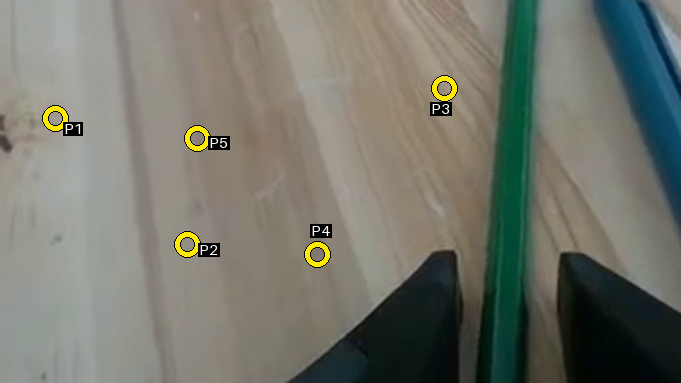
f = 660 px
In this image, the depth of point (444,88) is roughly 10.8 centimeters.
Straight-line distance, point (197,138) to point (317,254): 3.1 centimeters.
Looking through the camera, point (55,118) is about 11.4 centimeters away.
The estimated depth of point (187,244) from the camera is 9.6 centimeters.
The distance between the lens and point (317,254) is 9.2 centimeters.
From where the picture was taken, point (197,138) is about 10.9 centimeters away.
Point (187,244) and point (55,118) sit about 3.6 centimeters from each other.
